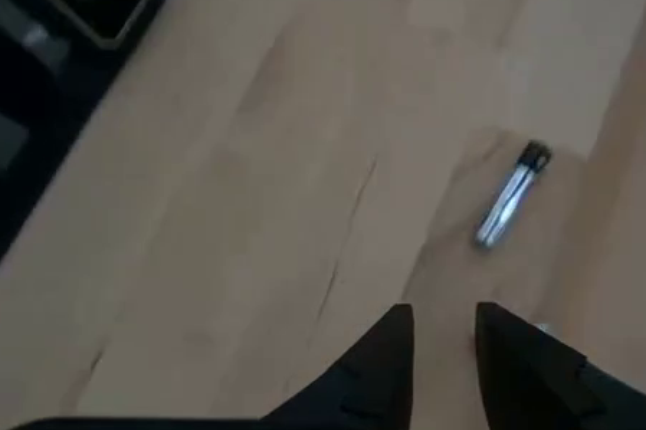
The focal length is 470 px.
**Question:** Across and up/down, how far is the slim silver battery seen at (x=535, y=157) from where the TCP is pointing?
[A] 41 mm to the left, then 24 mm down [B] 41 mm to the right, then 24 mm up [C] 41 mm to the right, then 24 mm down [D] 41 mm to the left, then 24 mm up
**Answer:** [B] 41 mm to the right, then 24 mm up

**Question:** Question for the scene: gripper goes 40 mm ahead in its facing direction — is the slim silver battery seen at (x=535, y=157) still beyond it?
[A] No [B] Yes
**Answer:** [B] Yes

